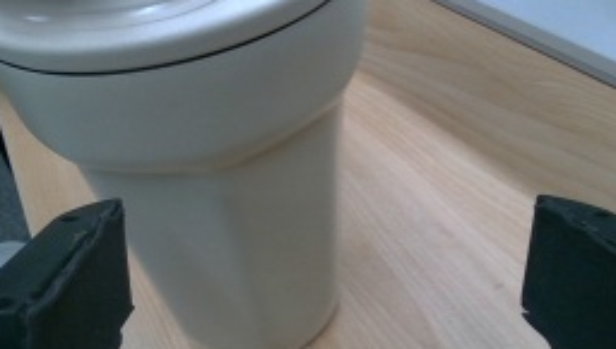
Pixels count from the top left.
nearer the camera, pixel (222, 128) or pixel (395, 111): pixel (222, 128)
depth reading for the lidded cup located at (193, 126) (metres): 0.103
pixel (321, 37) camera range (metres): 0.107
